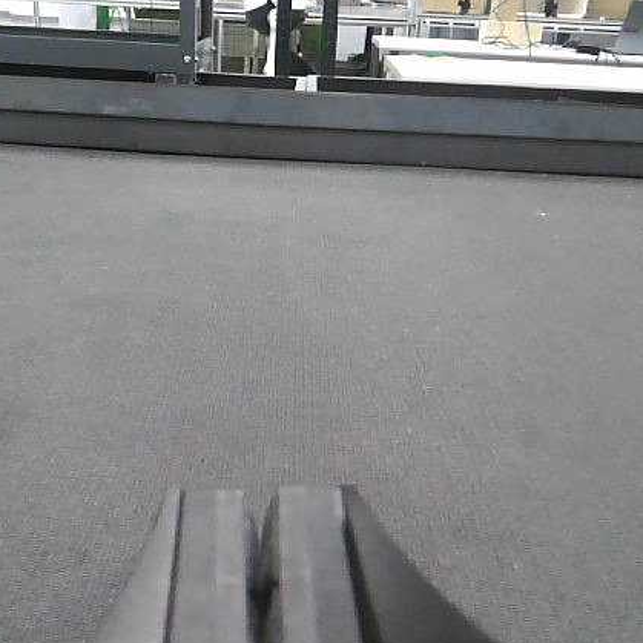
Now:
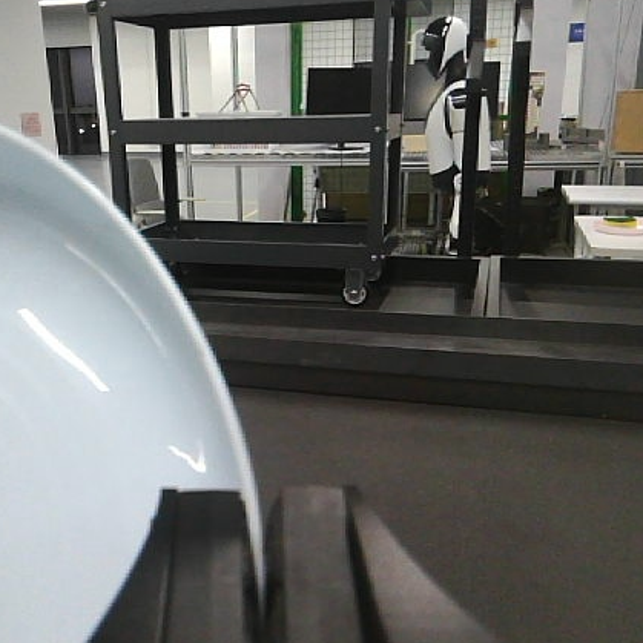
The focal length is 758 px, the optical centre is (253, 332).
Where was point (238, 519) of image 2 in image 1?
on the gripper
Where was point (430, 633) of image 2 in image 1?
on the gripper
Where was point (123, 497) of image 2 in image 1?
out of view
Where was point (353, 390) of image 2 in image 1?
[165, 146]
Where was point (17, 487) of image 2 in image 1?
out of view
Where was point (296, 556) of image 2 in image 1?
on the gripper
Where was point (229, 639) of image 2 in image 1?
on the gripper
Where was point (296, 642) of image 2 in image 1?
on the gripper
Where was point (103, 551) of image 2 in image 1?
out of view
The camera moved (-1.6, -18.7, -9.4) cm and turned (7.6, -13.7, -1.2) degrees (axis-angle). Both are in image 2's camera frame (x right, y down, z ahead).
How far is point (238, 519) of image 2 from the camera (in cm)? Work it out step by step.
Match in image 1: it moves with the camera, so can't triangulate
Depth: about 9.9 cm
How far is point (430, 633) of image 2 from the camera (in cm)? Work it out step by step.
Match in image 1: it moves with the camera, so can't triangulate
Depth: about 7.7 cm
